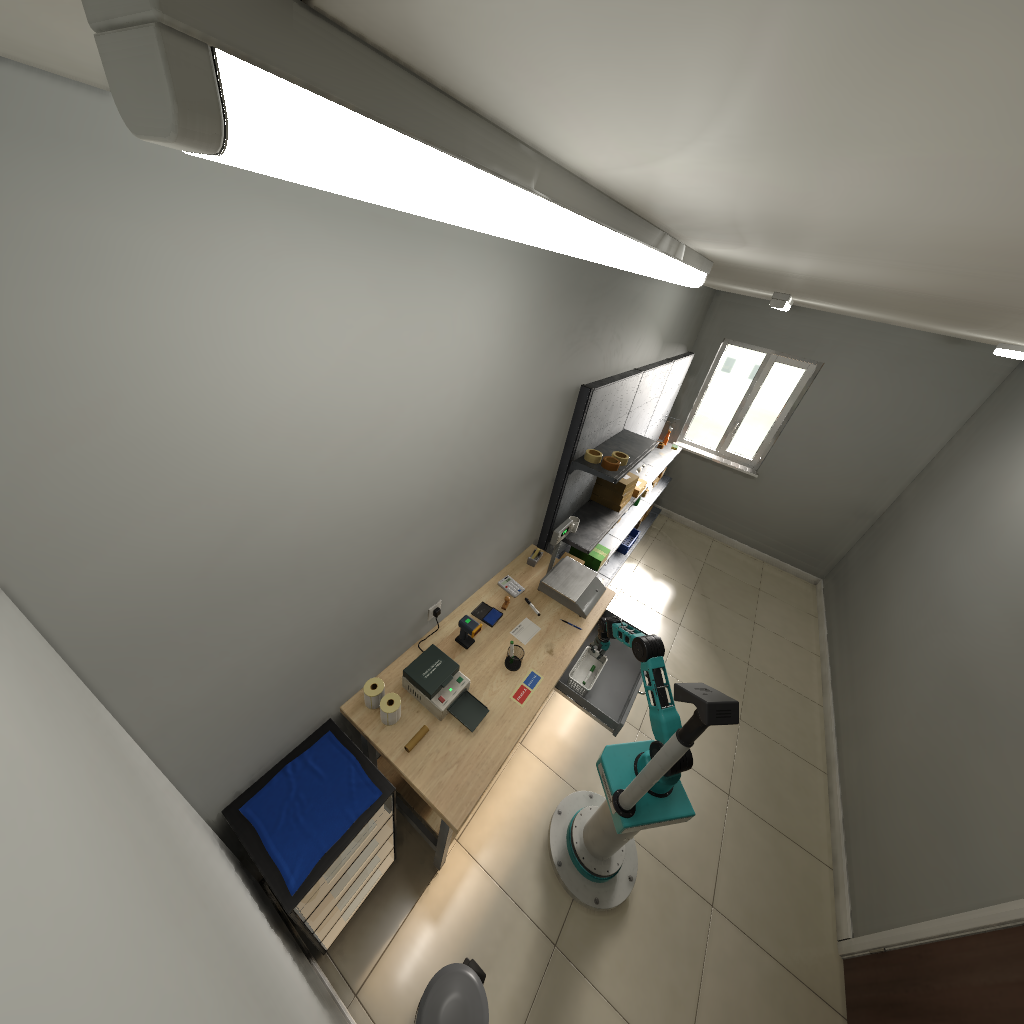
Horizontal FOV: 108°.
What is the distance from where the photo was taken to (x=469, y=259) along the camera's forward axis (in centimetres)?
103.2

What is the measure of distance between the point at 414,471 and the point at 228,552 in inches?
22.06

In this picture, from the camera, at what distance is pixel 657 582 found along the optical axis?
388.2 cm

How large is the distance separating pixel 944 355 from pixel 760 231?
4356 mm

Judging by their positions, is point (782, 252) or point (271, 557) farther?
point (271, 557)

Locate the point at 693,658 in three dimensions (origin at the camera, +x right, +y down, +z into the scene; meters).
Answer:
(1.551, 1.252, 3.152)

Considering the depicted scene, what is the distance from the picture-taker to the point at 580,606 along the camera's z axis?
6.880 feet

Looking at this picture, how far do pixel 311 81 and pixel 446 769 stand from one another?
170.9 centimetres

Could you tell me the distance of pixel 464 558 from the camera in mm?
1844

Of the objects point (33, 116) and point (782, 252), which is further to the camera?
point (782, 252)

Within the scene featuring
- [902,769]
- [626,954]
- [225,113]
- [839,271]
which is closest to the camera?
[225,113]

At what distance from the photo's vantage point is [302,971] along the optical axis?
107.4 centimetres

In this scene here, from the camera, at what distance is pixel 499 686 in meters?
1.70

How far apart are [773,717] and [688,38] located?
3.74 metres

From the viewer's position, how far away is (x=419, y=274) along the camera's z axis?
925 mm

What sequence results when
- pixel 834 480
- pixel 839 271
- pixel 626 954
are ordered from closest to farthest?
pixel 839 271 → pixel 626 954 → pixel 834 480

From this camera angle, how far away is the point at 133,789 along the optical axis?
0.55 meters

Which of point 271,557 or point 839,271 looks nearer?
point 839,271

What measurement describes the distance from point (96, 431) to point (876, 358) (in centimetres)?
499.6

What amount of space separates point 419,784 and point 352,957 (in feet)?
3.21

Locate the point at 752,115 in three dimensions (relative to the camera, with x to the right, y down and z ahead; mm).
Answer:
(125, -206, 192)

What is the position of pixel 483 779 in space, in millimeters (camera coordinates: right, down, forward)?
(-108, 1011, 1394)

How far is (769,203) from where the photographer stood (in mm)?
344
